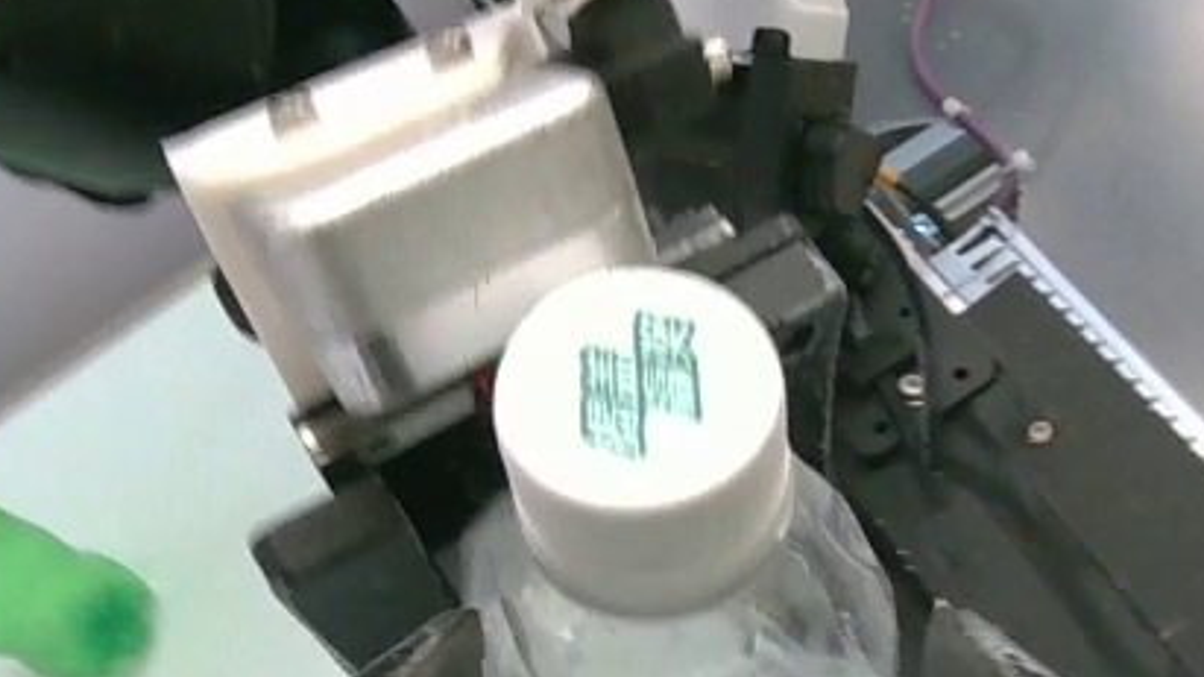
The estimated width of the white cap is 29 millimeters.
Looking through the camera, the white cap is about 117 millimeters away.
